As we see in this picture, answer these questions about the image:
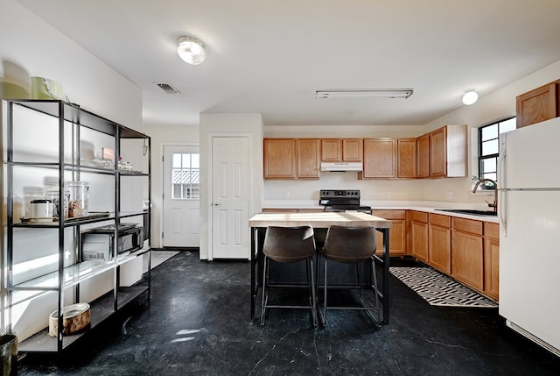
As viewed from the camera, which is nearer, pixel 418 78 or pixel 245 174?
pixel 418 78

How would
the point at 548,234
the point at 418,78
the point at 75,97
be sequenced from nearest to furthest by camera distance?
1. the point at 548,234
2. the point at 75,97
3. the point at 418,78

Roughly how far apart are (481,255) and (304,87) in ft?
8.93

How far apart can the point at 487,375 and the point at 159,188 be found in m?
4.99

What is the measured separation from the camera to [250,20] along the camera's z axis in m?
1.84

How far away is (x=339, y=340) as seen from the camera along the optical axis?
194cm

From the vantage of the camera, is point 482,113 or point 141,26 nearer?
point 141,26

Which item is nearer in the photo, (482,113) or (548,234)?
(548,234)

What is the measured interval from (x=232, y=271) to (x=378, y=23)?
3319mm

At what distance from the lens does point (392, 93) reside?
317 centimetres

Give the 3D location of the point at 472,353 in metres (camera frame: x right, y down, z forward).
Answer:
(1.39, 1.20, 1.79)

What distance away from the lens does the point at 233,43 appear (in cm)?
212

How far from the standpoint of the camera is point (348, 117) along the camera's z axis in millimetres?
4309

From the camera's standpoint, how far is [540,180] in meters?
1.83

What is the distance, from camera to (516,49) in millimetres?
2211

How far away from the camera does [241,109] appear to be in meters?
3.84

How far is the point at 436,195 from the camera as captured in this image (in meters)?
4.36

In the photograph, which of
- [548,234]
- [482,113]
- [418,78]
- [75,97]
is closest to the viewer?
[548,234]

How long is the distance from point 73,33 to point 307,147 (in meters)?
3.35

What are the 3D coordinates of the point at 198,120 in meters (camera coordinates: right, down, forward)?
(-1.47, -1.21, 4.44)

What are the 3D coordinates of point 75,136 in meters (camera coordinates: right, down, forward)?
(-1.80, -0.46, 2.18)

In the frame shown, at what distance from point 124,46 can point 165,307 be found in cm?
248

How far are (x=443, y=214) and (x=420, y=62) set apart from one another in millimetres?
1988
